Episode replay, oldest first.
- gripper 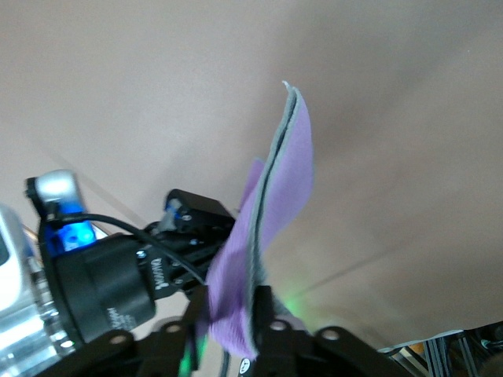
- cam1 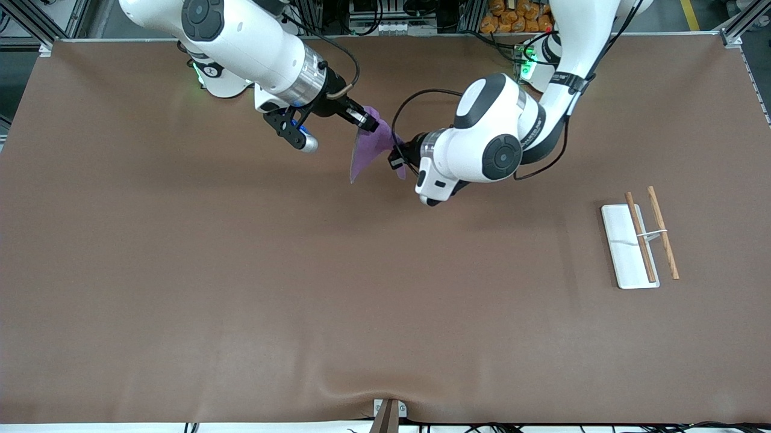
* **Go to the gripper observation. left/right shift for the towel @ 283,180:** Right 27 mm.
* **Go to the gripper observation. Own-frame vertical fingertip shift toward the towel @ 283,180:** Up.
